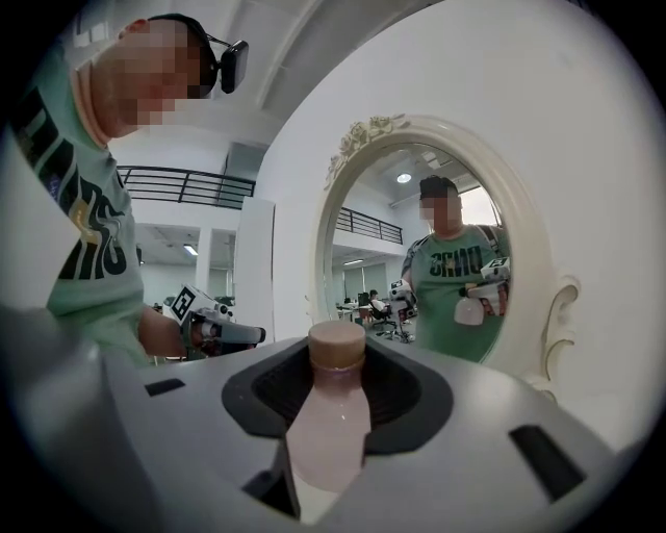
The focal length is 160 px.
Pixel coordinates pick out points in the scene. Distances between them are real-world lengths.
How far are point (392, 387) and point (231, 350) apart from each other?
29.7cm

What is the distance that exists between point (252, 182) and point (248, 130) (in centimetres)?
160.2

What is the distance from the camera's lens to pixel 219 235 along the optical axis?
2938mm

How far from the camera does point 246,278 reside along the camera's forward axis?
3.335ft

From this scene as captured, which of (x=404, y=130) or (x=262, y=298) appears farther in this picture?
(x=262, y=298)

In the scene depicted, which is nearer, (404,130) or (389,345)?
(389,345)

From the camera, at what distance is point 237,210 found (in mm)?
2824

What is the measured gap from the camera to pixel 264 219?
1166 millimetres

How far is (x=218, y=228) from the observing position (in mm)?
2586

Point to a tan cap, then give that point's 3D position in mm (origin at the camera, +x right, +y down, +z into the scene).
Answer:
(336, 347), at (0, 50, 87)

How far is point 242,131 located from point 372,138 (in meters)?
4.833

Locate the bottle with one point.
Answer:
(328, 422)

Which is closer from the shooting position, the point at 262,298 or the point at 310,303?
the point at 310,303

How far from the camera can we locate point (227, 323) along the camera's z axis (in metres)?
0.222

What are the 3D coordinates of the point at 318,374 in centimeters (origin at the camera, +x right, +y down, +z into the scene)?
(-1.2, 7.5, 9.4)

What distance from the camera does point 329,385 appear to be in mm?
94

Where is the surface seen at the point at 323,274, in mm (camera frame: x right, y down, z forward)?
(-42, 35, 506)

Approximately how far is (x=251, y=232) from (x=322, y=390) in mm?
1215

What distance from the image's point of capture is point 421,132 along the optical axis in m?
0.216
